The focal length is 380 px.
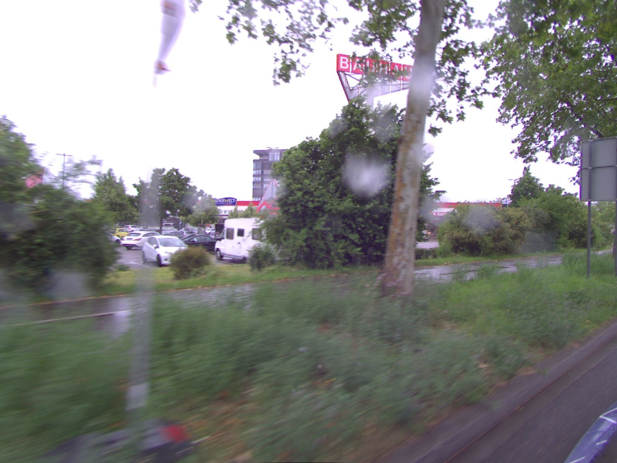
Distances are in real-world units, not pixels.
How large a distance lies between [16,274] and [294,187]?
28.2 feet

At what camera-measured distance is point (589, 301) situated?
22.6ft

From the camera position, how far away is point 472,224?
21773 mm

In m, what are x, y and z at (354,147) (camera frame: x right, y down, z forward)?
(1.75, -3.10, 14.70)

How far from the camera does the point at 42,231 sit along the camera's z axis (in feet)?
27.6

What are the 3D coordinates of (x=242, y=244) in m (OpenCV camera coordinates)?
(-3.66, 0.66, 21.28)

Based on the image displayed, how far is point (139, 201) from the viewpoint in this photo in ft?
107

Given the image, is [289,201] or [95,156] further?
[289,201]

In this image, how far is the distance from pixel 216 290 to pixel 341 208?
20.1ft

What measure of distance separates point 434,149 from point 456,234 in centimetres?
739

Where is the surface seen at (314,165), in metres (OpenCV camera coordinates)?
(0.29, -2.82, 16.90)

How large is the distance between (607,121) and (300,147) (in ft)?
48.7

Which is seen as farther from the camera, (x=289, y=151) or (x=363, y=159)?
(x=289, y=151)

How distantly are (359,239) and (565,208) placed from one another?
26507 millimetres

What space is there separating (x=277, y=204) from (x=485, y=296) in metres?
8.04

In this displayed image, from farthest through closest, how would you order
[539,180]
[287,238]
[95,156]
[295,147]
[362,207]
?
[539,180]
[295,147]
[362,207]
[287,238]
[95,156]

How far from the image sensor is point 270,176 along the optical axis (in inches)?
688

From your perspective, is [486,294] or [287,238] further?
[287,238]

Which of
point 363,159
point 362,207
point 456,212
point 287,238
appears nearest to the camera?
point 287,238

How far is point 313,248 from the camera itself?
13920mm

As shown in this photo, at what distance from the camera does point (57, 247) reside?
841 centimetres

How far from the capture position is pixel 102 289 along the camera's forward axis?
862 cm

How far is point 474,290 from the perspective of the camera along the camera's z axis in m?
8.62
